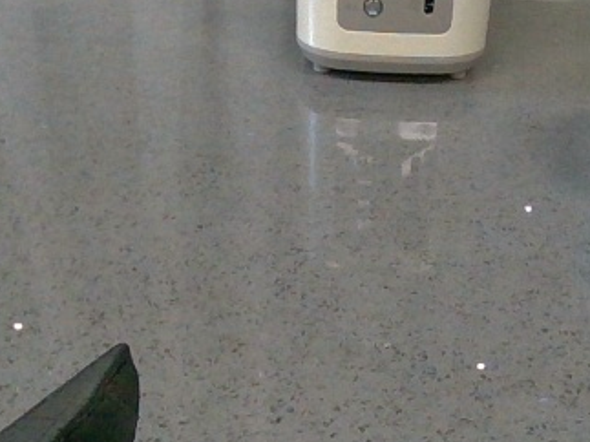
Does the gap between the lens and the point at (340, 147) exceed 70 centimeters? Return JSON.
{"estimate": false}
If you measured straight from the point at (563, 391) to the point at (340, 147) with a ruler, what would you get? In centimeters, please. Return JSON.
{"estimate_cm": 24.3}
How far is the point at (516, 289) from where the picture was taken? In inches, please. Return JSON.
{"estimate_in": 13.7}
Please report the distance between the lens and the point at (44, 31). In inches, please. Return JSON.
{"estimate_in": 26.8}
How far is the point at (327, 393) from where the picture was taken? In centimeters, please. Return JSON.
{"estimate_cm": 28.9}
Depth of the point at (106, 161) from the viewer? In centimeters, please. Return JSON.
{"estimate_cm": 46.9}
